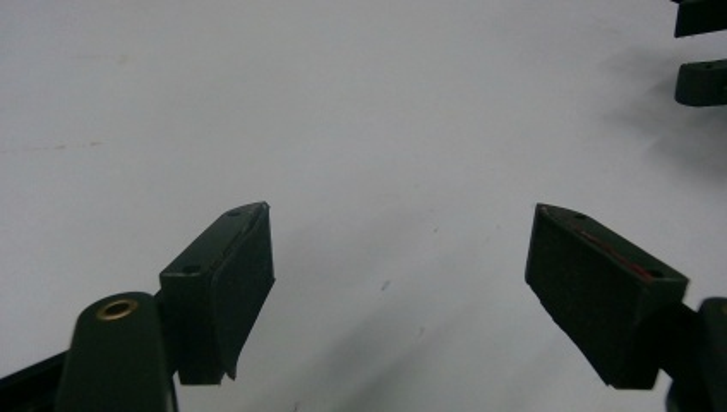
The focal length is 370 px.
Going straight from the surface at 403,387 to the surface at 511,229 covers nine centimetres.
The distance between the lens and the surface at 206,187 is seventeen centimetres.
The camera is separated from the surface at 376,306 by fourteen centimetres.
Looking through the camera, the surface at 146,110 is about nineteen centimetres away.
